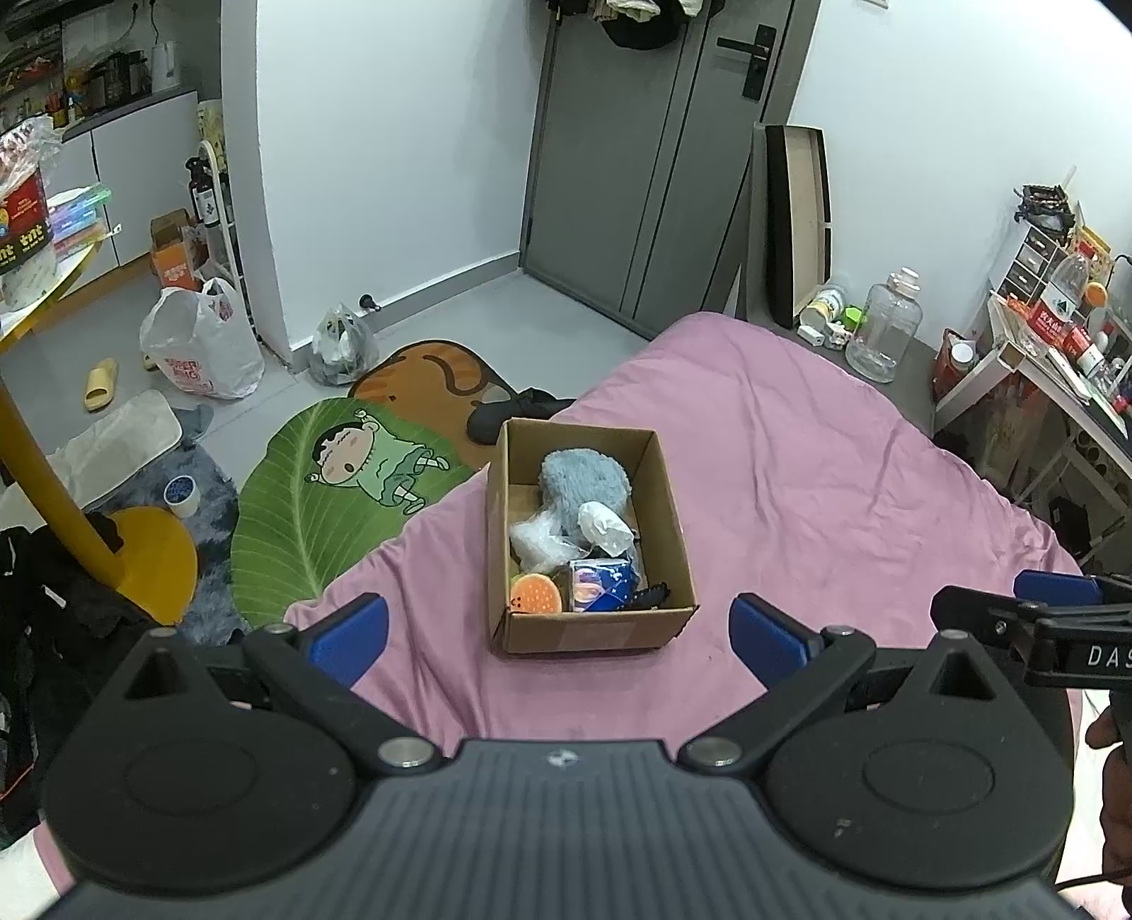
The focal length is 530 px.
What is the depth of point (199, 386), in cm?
114.6
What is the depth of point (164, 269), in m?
1.299
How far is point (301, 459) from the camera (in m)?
1.128
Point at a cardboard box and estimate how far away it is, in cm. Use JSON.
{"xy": [524, 439], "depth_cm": 52.0}
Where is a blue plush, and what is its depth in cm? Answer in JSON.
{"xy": [575, 477], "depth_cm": 49.2}
